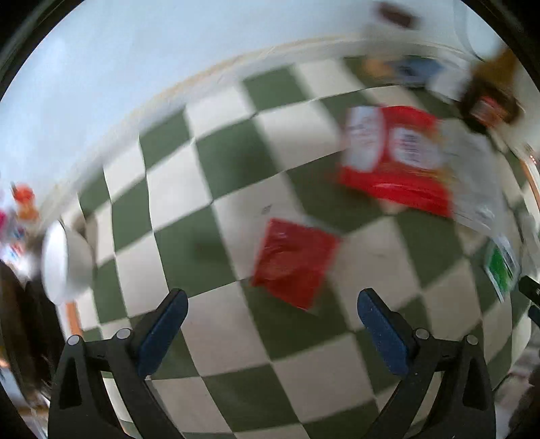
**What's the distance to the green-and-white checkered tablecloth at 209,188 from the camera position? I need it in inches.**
Roughly 8.1 inches.

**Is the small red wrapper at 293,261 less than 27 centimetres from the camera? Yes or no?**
yes

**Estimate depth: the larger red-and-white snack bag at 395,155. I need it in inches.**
About 7.2 inches from the camera.

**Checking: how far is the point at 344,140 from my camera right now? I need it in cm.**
The depth is 19.7 centimetres.

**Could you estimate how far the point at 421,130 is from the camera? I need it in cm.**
Close to 18.7 centimetres.

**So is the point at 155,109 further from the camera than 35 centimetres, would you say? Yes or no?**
no

